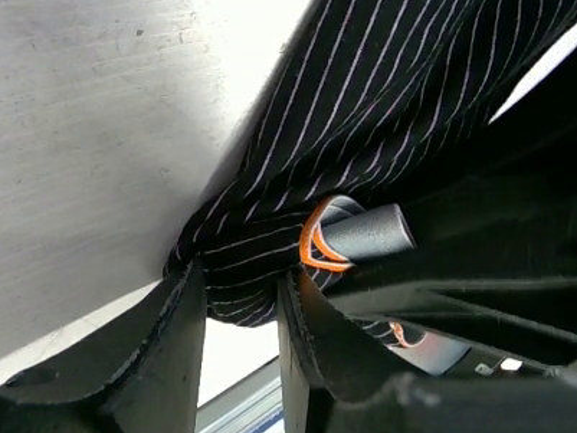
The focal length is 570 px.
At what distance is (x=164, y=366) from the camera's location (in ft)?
0.28

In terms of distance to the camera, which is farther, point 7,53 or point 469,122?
point 469,122

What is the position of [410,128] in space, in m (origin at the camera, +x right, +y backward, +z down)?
(0.031, -0.147, -0.023)

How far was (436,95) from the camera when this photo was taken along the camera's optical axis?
0.15 m

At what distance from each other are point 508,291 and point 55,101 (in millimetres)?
121

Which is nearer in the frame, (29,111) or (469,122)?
(29,111)

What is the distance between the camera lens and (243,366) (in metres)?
0.25

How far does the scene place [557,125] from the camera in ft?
0.43

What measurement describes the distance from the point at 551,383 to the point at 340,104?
102 millimetres

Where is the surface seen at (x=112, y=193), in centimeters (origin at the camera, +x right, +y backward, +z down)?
(-3.6, -11.5, -0.5)

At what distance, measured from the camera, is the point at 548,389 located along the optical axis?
0.114ft

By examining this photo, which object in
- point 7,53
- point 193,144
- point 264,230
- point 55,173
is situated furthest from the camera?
point 264,230

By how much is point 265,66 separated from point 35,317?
0.07m

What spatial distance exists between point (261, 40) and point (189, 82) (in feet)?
0.06

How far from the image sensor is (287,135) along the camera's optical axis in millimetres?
132

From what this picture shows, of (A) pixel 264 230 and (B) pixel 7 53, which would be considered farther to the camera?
(A) pixel 264 230

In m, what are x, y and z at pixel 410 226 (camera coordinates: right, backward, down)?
(0.031, -0.148, 0.003)

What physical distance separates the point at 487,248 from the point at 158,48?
0.286 feet

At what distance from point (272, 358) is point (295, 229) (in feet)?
0.50

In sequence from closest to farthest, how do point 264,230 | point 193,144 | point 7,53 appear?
point 7,53, point 193,144, point 264,230

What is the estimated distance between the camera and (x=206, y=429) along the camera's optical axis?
280 millimetres

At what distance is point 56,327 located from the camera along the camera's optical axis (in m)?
0.13

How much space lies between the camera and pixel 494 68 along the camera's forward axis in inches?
5.84
